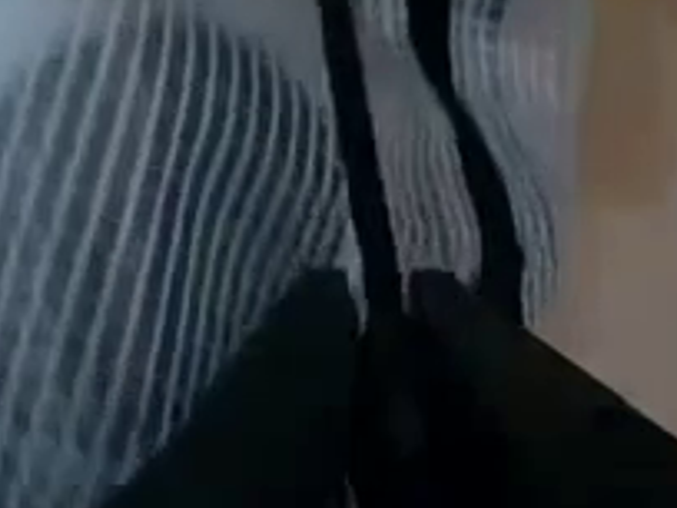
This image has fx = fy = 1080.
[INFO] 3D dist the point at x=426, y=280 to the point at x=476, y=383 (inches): 1
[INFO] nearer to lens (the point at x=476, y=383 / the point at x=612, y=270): point at x=476, y=383
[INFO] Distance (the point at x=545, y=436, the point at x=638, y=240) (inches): 4
